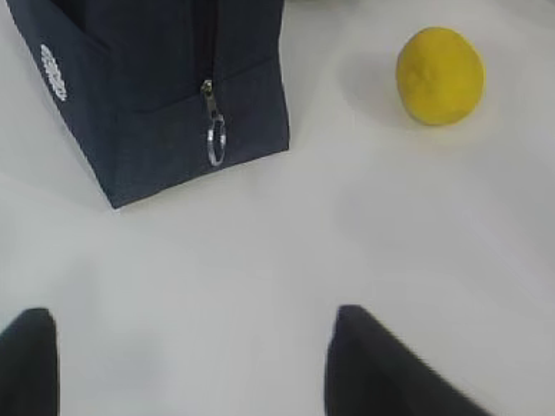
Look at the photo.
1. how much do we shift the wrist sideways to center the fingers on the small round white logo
left: 2.9 in
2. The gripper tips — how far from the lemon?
14.1 in
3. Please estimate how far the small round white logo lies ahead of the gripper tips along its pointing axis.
11.2 in
